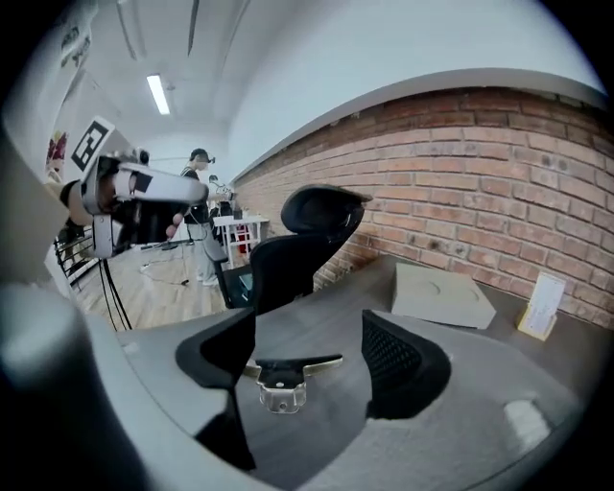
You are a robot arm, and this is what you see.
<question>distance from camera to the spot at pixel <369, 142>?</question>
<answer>0.568 m</answer>
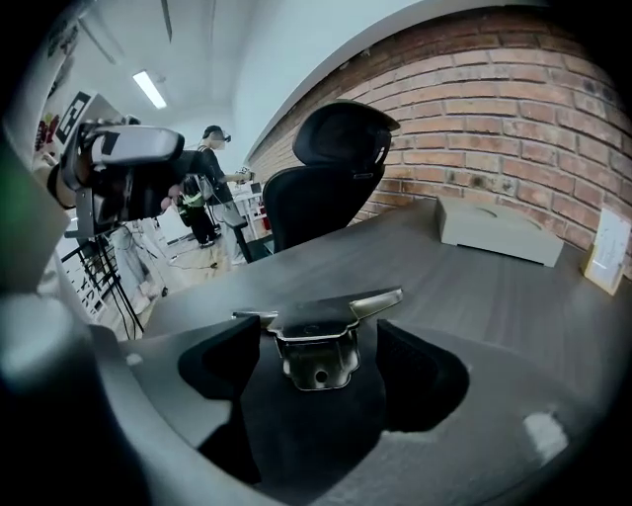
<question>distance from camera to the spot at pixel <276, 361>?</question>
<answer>0.098 m</answer>
